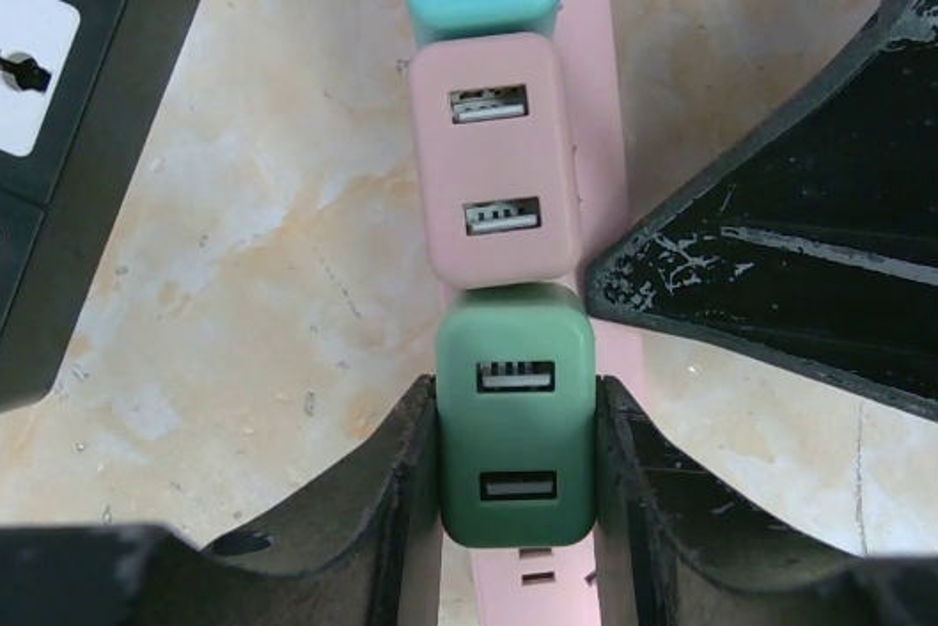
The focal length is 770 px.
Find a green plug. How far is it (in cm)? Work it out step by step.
Pixel: (515, 387)
Edge pixels: (515, 286), (515, 547)
Apparent span = 547 − 286 = 261 px
True span ≈ 4.2 cm
Depth = focal length × true span ÷ apparent span = 770 × 4.2 ÷ 261 = 12.4 cm
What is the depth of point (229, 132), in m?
0.190
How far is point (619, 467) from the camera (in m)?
0.101
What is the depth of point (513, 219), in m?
0.119
